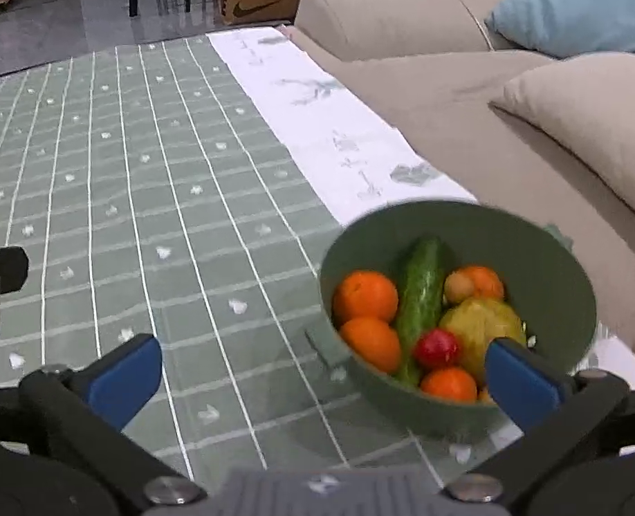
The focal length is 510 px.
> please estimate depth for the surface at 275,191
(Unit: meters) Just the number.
0.56
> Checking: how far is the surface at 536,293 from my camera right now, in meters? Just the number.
0.39
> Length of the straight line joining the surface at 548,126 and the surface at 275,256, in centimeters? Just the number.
41
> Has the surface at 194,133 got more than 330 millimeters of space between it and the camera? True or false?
True.
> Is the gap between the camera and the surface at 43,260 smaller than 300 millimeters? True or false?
False.
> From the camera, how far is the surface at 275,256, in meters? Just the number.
0.48
